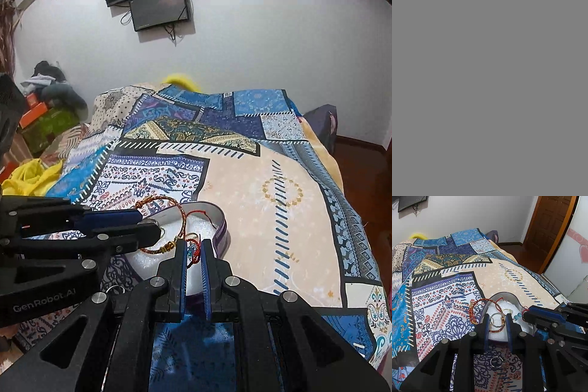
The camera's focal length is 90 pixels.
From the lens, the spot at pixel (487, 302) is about 6.4 inches away.
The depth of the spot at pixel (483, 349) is 2.6 inches.
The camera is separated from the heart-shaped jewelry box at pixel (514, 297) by 6.7 inches.
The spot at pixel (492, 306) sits 6.6 inches from the camera.
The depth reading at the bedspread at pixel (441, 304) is 6.7 inches.
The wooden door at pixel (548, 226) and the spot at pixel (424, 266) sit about 75.1 inches from each other.
